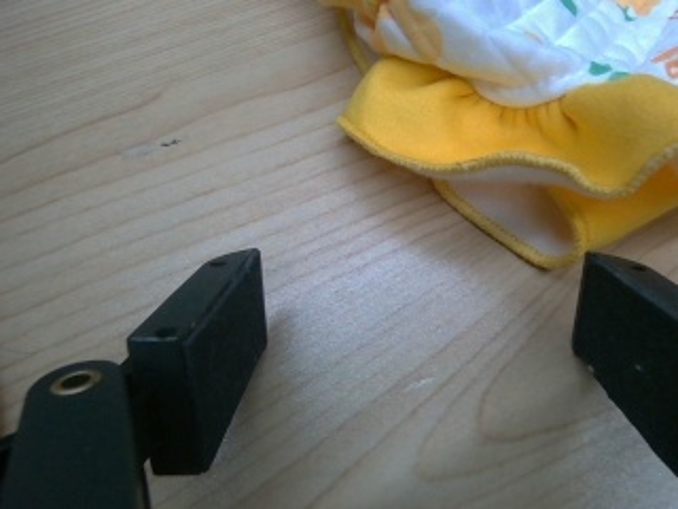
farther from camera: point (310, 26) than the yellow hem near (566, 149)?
yes
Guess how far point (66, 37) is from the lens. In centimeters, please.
16.2 cm
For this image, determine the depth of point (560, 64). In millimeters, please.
104 mm
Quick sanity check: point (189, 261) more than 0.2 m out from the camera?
no
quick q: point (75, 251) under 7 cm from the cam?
no
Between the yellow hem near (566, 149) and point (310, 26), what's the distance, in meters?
0.099 m
